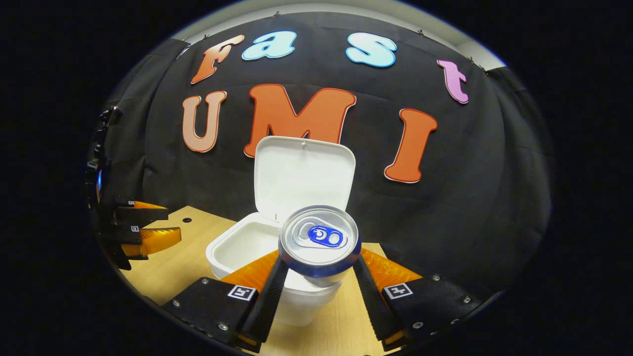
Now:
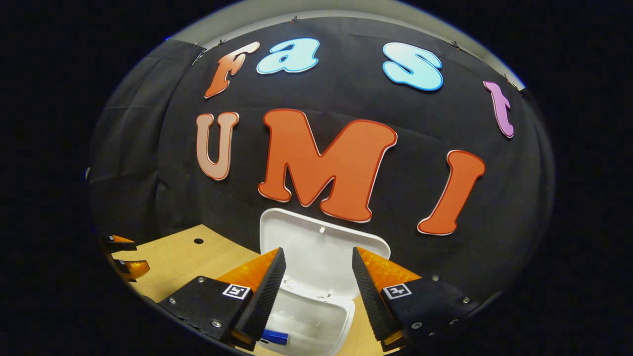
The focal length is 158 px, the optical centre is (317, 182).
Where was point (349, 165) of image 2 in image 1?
[320, 122]
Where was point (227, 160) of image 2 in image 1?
[215, 132]
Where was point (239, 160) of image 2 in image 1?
[225, 130]
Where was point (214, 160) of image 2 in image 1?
[201, 134]
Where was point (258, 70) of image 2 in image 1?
[243, 57]
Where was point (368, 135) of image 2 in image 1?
[333, 99]
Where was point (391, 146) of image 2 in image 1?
[351, 105]
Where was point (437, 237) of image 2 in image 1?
[405, 185]
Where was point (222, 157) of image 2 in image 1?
[209, 130]
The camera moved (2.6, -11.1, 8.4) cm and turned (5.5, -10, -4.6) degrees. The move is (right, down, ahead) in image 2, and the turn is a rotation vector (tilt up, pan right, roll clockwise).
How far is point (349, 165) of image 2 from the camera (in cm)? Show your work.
Same point in image 1: (320, 122)
Lens distortion: too large to triangulate
Depth ≈ 36.0 cm
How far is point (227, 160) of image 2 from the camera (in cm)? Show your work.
Same point in image 1: (215, 132)
Lens distortion: too large to triangulate
Depth ≈ 47.9 cm
